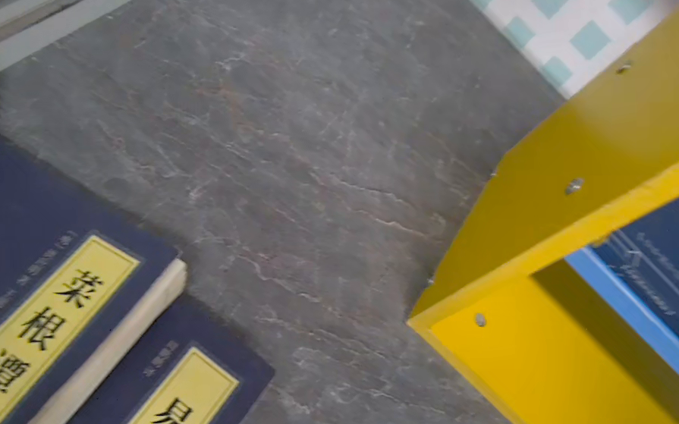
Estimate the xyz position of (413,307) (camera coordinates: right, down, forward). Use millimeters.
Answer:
(53, 64, 355)

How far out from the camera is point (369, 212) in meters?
0.376

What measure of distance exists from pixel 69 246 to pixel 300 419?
15.1 cm

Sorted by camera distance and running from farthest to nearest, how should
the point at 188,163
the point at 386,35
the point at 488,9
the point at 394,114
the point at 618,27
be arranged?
the point at 488,9, the point at 618,27, the point at 386,35, the point at 394,114, the point at 188,163

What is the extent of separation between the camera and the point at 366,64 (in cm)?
44.2

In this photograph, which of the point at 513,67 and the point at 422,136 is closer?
the point at 422,136

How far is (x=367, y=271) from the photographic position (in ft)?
1.155

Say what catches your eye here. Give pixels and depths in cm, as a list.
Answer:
- floor (327,205): 36.2 cm

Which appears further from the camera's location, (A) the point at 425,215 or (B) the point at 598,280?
(A) the point at 425,215

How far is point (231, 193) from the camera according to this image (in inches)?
13.14

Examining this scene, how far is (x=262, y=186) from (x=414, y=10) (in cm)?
26.0

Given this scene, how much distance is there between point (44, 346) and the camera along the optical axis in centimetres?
22.5

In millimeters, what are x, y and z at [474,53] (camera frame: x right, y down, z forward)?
(136, -146, 518)

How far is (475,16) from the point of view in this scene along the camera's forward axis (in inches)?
21.50

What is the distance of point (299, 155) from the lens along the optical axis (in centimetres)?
37.0

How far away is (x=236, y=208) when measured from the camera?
0.331m

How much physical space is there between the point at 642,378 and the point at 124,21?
0.472 metres

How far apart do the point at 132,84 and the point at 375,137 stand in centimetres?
17.9
